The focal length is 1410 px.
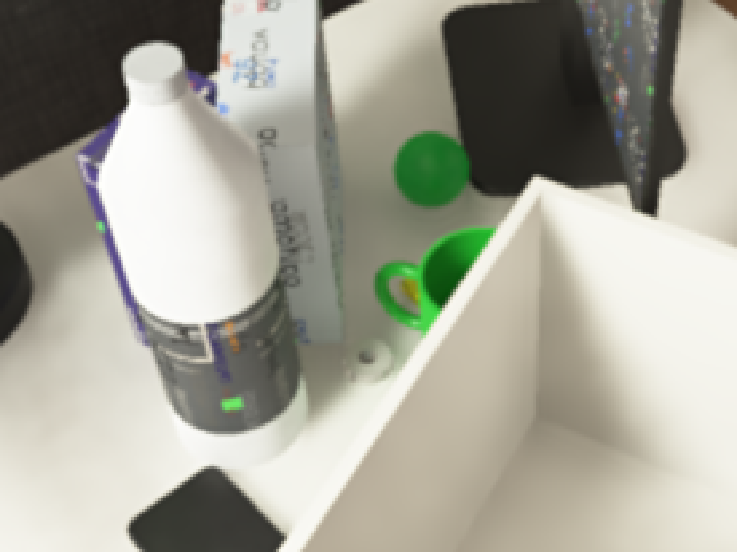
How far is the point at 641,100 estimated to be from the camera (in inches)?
30.80

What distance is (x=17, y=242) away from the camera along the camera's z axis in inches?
40.49

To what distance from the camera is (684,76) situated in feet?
3.726

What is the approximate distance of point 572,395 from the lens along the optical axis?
0.893 m

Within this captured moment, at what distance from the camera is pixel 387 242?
3.427 ft

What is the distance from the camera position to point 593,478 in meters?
0.898

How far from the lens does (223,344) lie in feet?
2.713

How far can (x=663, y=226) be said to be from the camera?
2.438 ft
